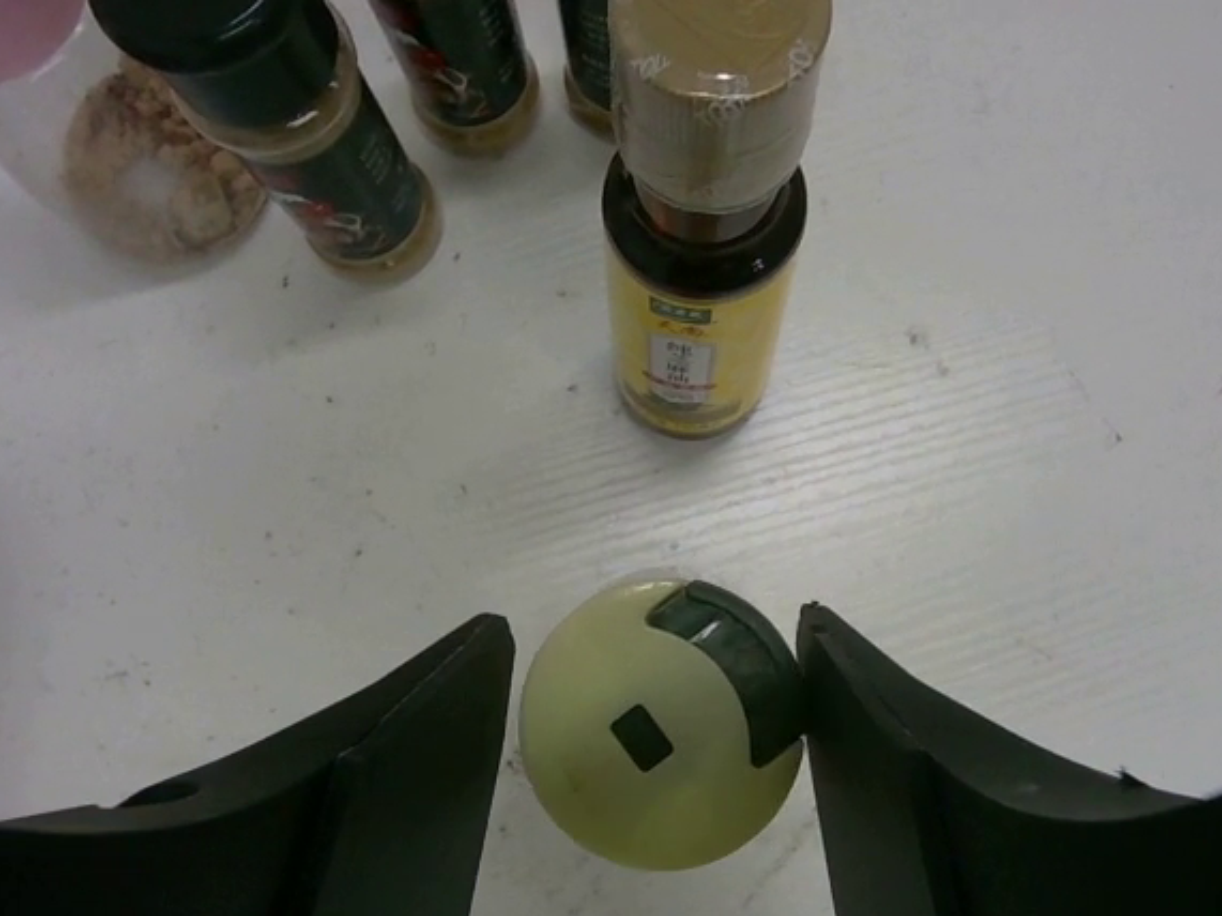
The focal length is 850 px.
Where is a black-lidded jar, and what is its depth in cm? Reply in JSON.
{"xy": [264, 75], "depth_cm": 16.2}
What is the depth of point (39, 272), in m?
0.254
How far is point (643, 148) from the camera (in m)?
0.114
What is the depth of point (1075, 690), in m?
0.240
